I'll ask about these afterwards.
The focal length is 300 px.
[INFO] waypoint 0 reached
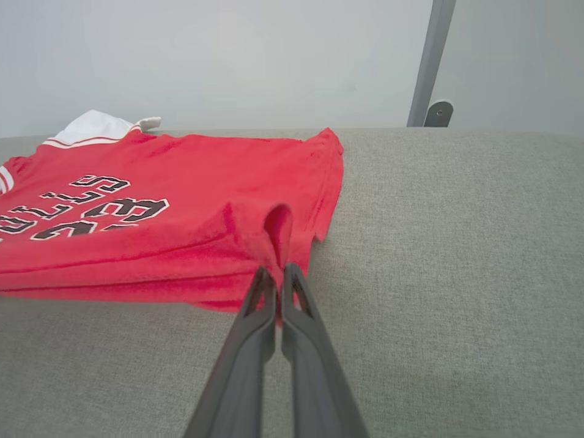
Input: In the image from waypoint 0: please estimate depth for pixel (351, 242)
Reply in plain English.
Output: From the lens, pixel (351, 242) is about 26.0 cm away.
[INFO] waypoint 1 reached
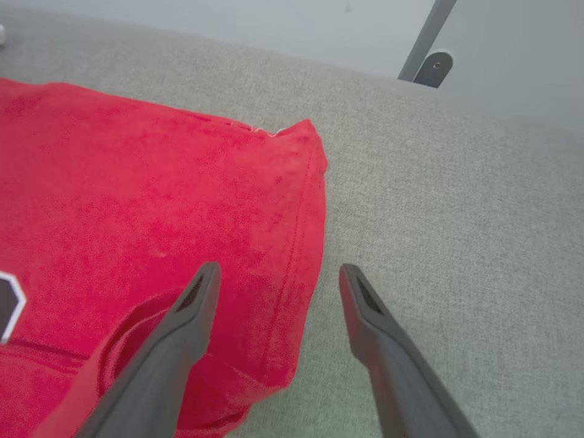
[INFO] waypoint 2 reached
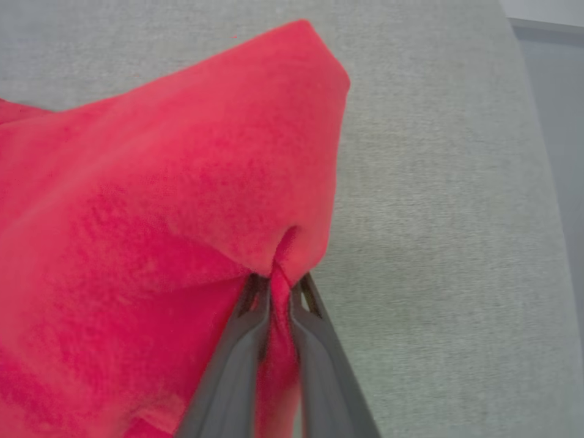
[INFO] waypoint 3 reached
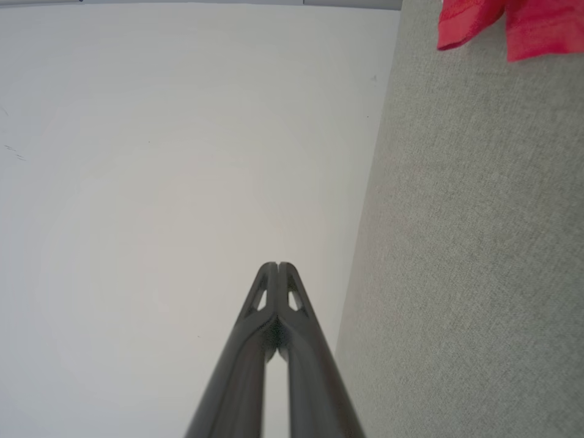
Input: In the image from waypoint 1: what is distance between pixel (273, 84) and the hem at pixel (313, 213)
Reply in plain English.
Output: The distance of pixel (273, 84) from the hem at pixel (313, 213) is about 13.0 cm.
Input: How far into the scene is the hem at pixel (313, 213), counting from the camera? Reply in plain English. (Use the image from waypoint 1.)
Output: Along the camera's viewing axis, the hem at pixel (313, 213) is 19.1 cm out.
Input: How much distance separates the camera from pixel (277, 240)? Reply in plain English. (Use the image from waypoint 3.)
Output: Pixel (277, 240) lies at roughly 67.6 cm from the camera.
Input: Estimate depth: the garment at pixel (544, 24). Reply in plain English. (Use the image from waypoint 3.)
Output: The distance from the camera to the garment at pixel (544, 24) is 13.7 cm.
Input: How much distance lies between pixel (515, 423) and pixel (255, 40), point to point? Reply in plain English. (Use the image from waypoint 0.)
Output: Measured point to point, pixel (515, 423) and pixel (255, 40) are 54.6 cm apart.
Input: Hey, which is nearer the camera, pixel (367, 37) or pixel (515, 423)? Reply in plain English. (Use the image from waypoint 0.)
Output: Of pixel (367, 37) and pixel (515, 423), the one in front from the camera's view is pixel (515, 423).
